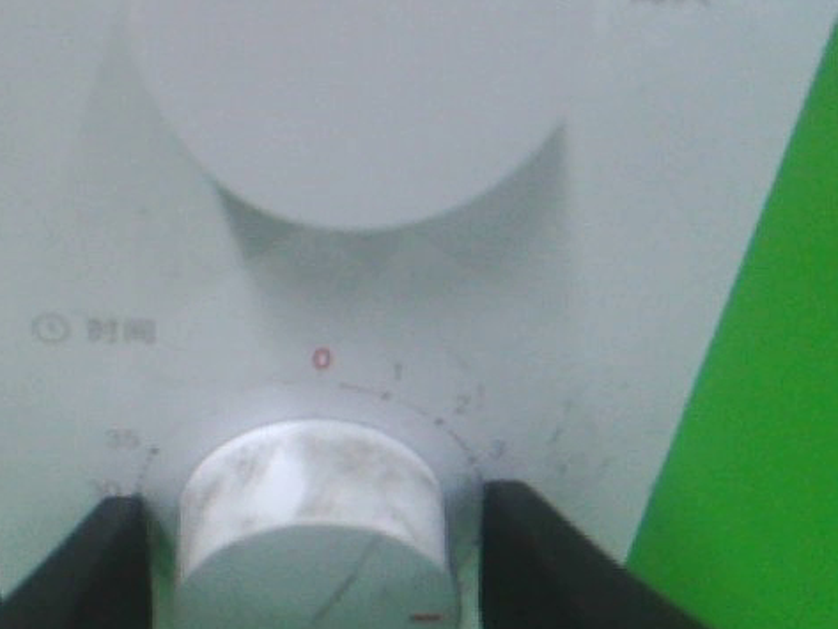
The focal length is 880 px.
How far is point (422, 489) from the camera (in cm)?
11.2
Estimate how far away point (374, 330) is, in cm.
10.5
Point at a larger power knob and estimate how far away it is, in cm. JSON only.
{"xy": [355, 68], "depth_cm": 7.1}
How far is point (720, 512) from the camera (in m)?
0.275
